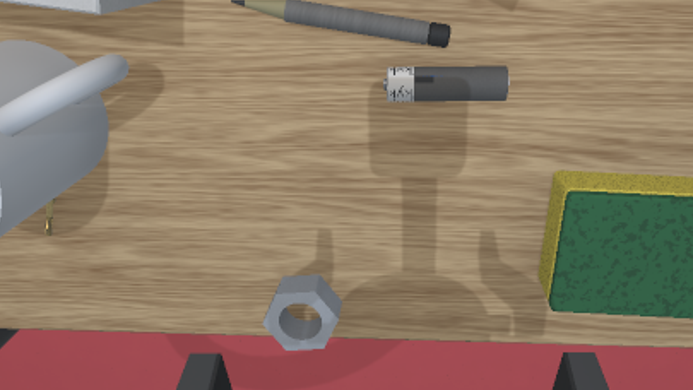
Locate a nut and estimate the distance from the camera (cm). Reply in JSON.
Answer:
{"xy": [303, 329], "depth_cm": 31.5}

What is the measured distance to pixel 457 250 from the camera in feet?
0.98

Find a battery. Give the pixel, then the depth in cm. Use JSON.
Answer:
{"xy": [445, 84], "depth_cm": 25.7}

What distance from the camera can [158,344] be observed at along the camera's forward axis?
1291 mm

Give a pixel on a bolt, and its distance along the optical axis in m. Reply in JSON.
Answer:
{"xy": [50, 218], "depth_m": 0.310}

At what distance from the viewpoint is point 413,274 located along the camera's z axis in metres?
0.31

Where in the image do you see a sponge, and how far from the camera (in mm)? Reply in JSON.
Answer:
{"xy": [654, 245], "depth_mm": 255}

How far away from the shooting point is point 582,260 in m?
0.26

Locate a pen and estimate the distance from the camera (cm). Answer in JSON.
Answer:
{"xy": [353, 21], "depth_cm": 25.6}

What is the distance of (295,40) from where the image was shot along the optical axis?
27.0 centimetres

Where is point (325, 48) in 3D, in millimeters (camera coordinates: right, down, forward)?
(-8, -62, 271)

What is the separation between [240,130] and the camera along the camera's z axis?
28.8 cm

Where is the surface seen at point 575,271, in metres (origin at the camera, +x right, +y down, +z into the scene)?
(0.098, 0.033, 0.263)

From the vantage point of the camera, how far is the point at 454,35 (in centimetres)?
26.3

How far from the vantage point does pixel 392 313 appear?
31.6 cm
